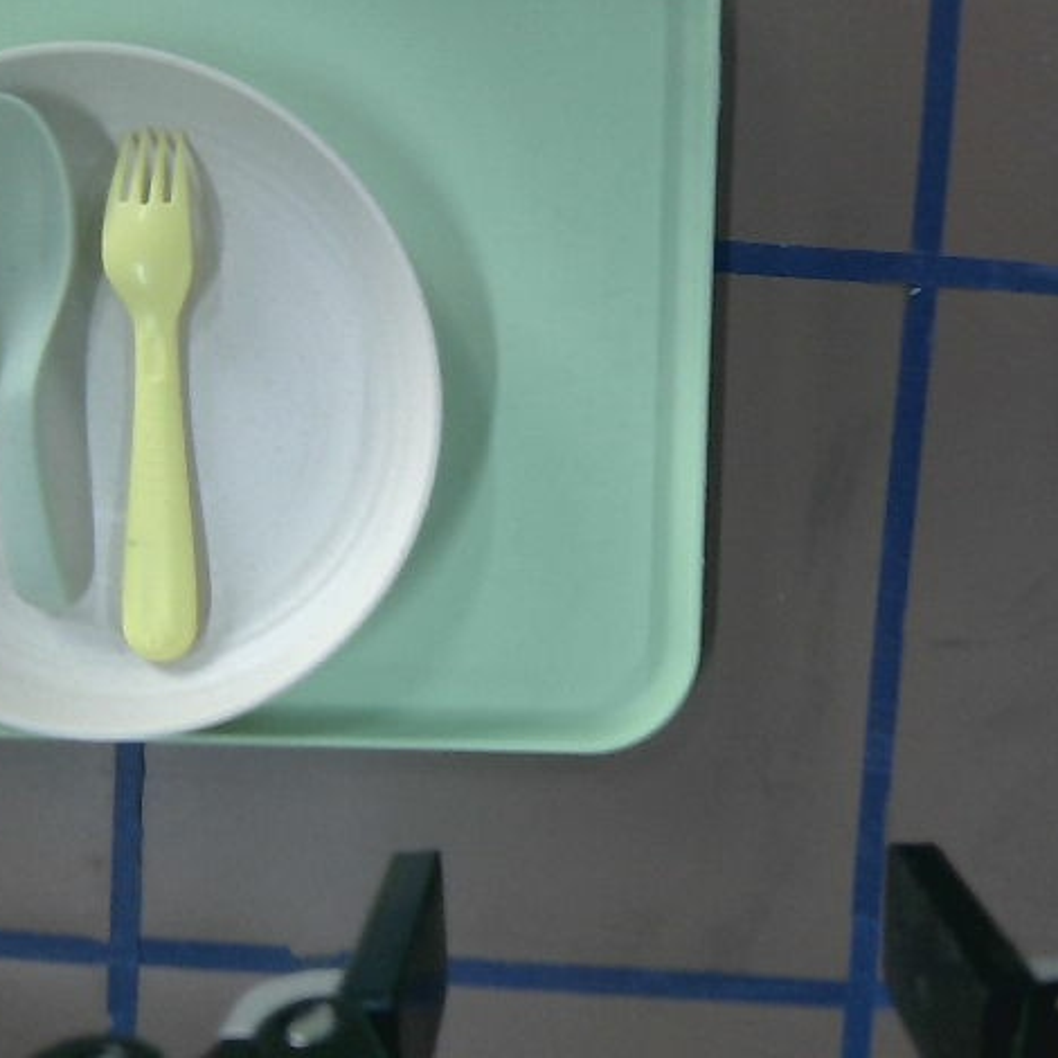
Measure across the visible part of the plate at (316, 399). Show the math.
Actual size ≈ 19.8 cm
Edge pixels: (149, 50), (149, 737)
Apparent size = 737 − 50 = 687 px
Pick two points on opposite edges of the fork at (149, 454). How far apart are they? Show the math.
Actual size ≈ 16.1 cm
Edge pixels: (148, 129), (151, 660)
Apparent size = √((151 − 148)² + (660 − 129)²) = 531 px
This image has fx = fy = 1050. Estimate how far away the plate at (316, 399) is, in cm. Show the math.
Depth = focal length × actual size / apparent size = 1050 × 19.8 / 687 = 30.3 cm
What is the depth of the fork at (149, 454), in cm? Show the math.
Depth = focal length × actual size / apparent size = 1050 × 16.1 / 531 = 31.8 cm
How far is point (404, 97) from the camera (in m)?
0.322
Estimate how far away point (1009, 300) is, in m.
0.331
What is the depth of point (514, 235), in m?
0.325
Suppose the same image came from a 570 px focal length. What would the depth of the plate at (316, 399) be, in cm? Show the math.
Depth = focal length × actual size / apparent size = 570 × 19.8 / 687 = 16.4 cm
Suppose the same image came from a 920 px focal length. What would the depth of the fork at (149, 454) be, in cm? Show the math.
Depth = focal length × actual size / apparent size = 920 × 16.1 / 531 = 27.9 cm
